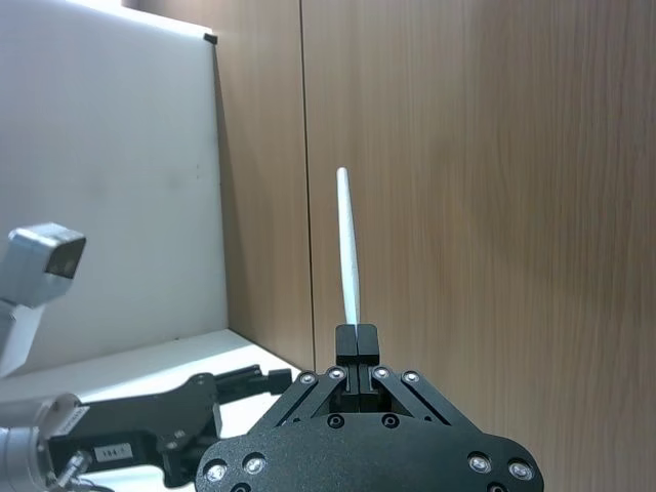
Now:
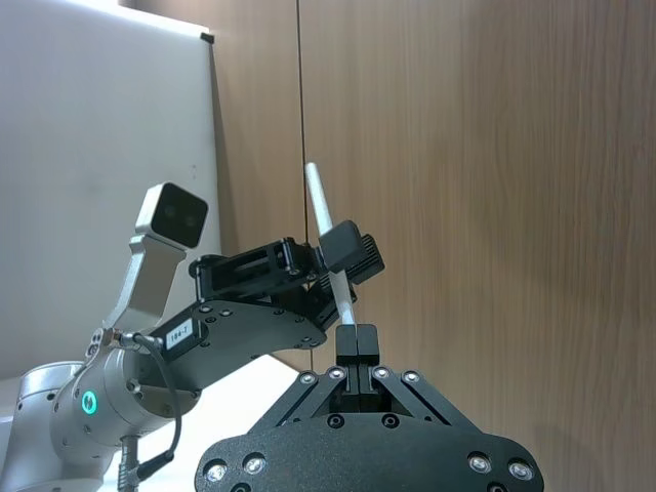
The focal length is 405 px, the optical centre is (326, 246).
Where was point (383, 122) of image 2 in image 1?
[386, 122]
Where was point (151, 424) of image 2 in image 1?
moved
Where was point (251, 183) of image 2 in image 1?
[254, 183]
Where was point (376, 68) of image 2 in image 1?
[379, 68]
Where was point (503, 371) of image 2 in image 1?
[505, 369]
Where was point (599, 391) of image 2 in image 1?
[600, 389]
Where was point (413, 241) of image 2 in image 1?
[416, 240]
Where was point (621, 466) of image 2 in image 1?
[623, 464]
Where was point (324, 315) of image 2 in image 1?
moved
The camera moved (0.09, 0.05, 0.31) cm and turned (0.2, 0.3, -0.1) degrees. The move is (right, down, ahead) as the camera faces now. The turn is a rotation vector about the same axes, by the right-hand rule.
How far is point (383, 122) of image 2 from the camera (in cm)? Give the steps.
In image 1: (386, 122)
Lens distortion: small
With the camera's turn undone = (386, 122) rotated by (-0.2, -0.3, 0.1) degrees = (384, 124)
Disparity in y = 124 - 122 = 2 px, too small to triangulate
Depth ≈ 46.7 cm
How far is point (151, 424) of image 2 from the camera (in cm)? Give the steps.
In image 1: it moved, so can't triangulate
Depth ≈ 24.2 cm
